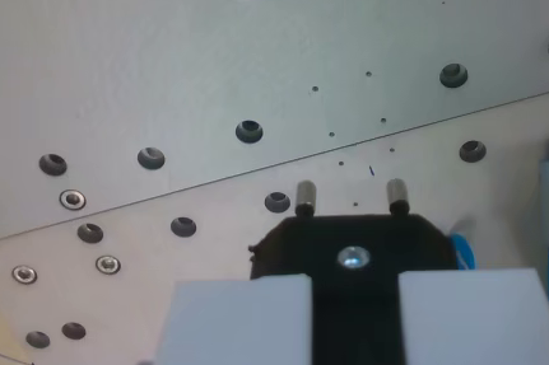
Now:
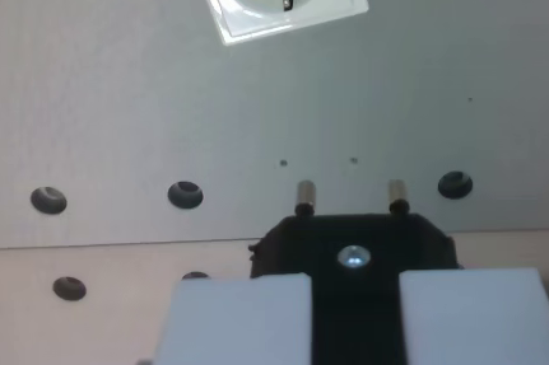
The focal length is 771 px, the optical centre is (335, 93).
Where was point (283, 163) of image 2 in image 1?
[315, 89]
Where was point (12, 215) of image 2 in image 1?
[126, 176]
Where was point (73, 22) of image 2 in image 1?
[134, 15]
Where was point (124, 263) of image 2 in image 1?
[217, 198]
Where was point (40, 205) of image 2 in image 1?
[145, 164]
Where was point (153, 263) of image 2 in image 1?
[239, 193]
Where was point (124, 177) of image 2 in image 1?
[200, 127]
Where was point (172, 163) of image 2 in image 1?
[231, 107]
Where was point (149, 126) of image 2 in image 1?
[208, 82]
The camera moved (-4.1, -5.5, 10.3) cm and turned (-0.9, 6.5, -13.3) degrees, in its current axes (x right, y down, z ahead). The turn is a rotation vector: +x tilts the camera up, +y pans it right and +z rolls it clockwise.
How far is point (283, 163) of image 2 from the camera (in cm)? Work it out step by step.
In image 1: (315, 89)
Lens distortion: small
Without the rotation = (315, 89) rotated by (0.9, -6.5, 13.3) degrees = (230, 62)
Disparity in y = 62 − 163 = -101 px
Pixels from centre = 62 − 93 = -31 px
Depth = (focal length × move down − pixels from centre × move ahead) / disparity = (771 × (-5.5) − (-31) × 10.3) / (-101) = (-4240.5 − (-319.3)) / (-101) = -3921.2 / (-101) = 38.8 cm
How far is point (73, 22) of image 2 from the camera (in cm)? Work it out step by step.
In image 1: (134, 15)
Lens distortion: small
Without the rotation = (134, 15) rotated by (0.9, -6.5, 13.3) degrees = (64, -56)
Disparity in y = -56 − 22 = -78 px
Pixels from centre = -56 − 93 = -149 px
Depth = (focal length × move down − pixels from centre × move ahead) / disparity = (771 × (-5.5) − (-149) × 10.3) / (-78) = (-4240.5 − (-1534.7)) / (-78) = -2705.8 / (-78) = 34.7 cm
